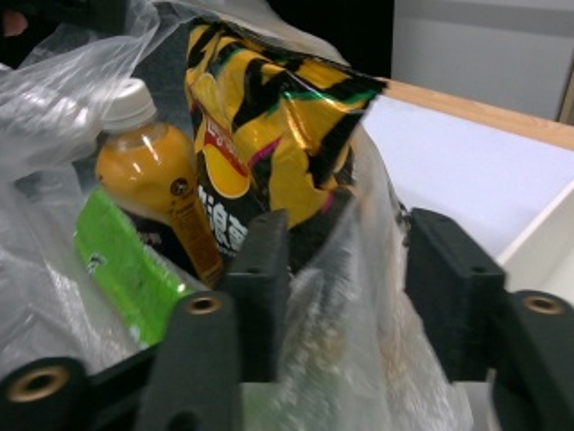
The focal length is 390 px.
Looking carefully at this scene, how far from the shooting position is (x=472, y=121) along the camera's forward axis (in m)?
0.479

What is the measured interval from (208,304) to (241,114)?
0.093m

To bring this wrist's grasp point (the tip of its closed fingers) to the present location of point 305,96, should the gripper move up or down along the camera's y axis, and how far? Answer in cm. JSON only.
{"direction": "up", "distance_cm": 4.4}

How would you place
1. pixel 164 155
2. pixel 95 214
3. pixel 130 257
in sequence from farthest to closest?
pixel 164 155 > pixel 95 214 > pixel 130 257

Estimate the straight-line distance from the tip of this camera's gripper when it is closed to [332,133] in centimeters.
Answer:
3.4

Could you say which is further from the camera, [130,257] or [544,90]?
[544,90]

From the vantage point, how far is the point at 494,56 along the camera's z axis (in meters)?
1.341

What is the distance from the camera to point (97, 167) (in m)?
0.223

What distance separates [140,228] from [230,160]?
0.332ft

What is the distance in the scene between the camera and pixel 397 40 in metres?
1.607

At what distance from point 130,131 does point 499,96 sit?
1.533 metres

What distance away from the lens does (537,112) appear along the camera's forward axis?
1.325 m

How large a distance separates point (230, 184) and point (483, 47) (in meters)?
1.516

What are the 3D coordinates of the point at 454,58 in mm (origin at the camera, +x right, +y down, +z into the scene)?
(650, -609, 1458)

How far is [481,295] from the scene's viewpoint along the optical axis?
7.0cm

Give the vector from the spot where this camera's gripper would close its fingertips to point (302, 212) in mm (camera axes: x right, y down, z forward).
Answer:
(-12, -7, 25)

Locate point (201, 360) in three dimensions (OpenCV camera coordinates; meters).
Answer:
(-0.012, 0.020, 0.055)

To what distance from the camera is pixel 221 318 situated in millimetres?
65

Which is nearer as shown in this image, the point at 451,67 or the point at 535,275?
the point at 535,275

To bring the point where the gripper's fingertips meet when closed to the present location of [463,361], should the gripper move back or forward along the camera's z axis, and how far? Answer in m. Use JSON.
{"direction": "back", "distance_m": 0.037}

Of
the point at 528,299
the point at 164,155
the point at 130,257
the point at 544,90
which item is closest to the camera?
the point at 528,299

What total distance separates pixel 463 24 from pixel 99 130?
151.4 centimetres

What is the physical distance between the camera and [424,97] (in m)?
0.549

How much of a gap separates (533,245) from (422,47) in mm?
1560

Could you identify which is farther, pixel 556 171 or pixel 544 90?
pixel 544 90

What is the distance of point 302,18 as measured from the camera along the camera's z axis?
57.40 inches

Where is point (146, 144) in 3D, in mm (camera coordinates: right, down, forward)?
(-76, -39, 219)
